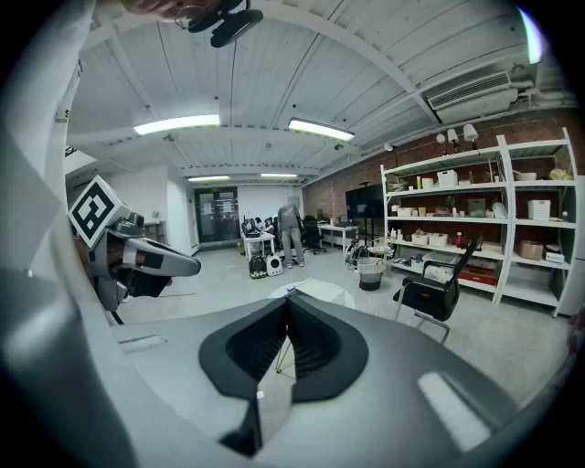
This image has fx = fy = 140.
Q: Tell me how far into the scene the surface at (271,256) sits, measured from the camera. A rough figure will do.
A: 2.4 metres.
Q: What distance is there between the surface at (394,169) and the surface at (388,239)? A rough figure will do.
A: 1.2 metres.
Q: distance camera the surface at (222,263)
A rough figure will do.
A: 3.2 metres.
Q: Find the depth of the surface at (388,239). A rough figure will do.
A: 2.1 metres.
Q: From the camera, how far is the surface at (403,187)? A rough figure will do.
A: 1.9 metres.
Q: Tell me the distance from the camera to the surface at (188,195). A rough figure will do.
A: 3.9 metres.
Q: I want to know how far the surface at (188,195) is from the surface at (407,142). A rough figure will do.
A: 6.0 metres.
